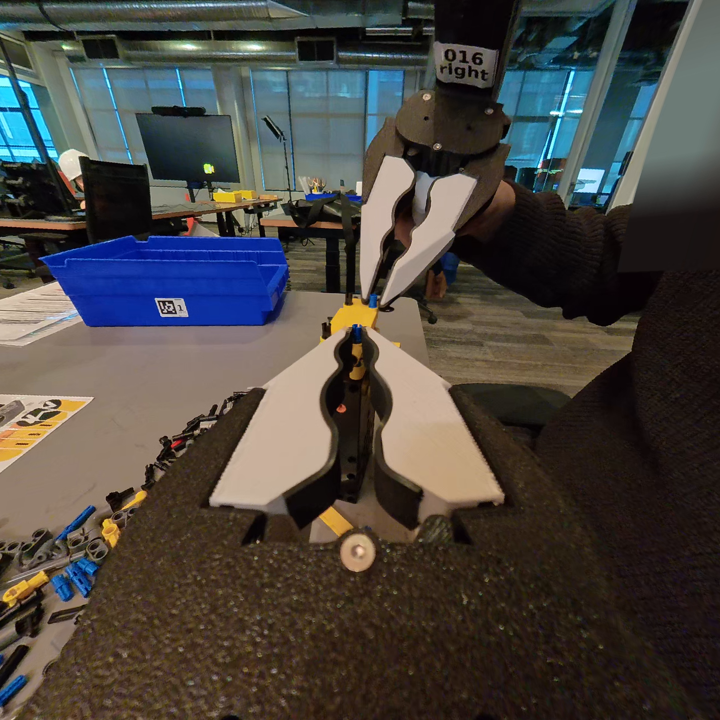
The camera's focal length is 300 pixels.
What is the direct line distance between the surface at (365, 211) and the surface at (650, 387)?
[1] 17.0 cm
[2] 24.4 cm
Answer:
[2] 24.4 cm
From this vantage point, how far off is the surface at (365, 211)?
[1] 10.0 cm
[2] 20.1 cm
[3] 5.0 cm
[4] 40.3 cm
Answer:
[2] 20.1 cm
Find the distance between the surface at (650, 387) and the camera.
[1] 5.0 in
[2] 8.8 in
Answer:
[2] 8.8 in
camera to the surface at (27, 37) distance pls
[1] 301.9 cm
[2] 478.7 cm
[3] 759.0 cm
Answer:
[2] 478.7 cm
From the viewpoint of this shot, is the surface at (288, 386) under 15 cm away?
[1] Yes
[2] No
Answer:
[1] Yes
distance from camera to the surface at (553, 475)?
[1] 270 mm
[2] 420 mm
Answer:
[1] 270 mm
